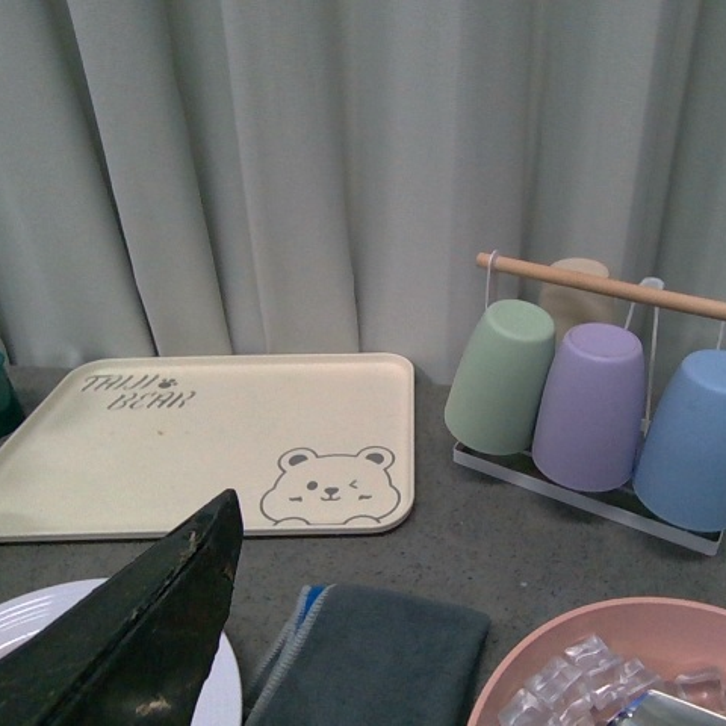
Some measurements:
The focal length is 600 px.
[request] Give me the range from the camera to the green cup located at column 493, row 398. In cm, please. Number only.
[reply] 45.4
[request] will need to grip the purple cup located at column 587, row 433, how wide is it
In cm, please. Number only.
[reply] 6.8
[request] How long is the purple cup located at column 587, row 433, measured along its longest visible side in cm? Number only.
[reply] 12.2
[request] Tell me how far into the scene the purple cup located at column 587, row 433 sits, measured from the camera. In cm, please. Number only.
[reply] 42.0
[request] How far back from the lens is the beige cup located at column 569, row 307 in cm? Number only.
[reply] 51.8
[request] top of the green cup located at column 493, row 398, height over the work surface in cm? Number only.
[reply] 16.1
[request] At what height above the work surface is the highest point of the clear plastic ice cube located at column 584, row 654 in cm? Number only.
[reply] 8.2
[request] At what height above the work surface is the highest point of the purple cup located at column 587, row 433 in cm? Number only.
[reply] 16.1
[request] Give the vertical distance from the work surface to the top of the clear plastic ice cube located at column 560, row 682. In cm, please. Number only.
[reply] 7.8
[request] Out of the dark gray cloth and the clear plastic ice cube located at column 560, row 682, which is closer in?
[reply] clear plastic ice cube
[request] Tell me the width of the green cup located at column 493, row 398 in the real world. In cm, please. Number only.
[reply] 6.5
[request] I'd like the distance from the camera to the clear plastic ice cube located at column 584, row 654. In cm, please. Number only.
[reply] 30.0
